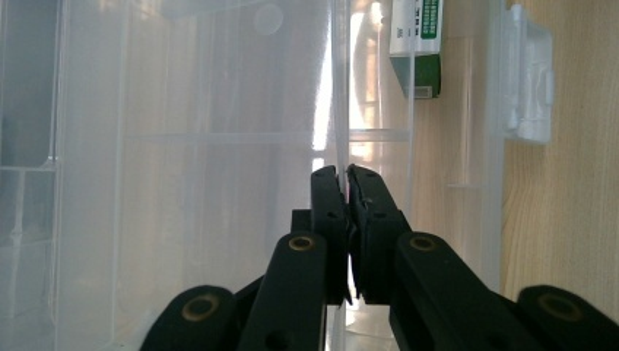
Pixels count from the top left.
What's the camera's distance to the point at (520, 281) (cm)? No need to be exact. Approximately 23 centimetres
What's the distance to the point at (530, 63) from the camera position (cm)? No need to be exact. Approximately 18 centimetres
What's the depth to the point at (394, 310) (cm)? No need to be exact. Approximately 8 centimetres
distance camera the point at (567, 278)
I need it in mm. Approximately 224 millimetres
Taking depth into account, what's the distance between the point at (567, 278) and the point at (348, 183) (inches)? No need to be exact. Approximately 8 inches
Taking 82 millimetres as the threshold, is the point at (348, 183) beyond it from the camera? Yep
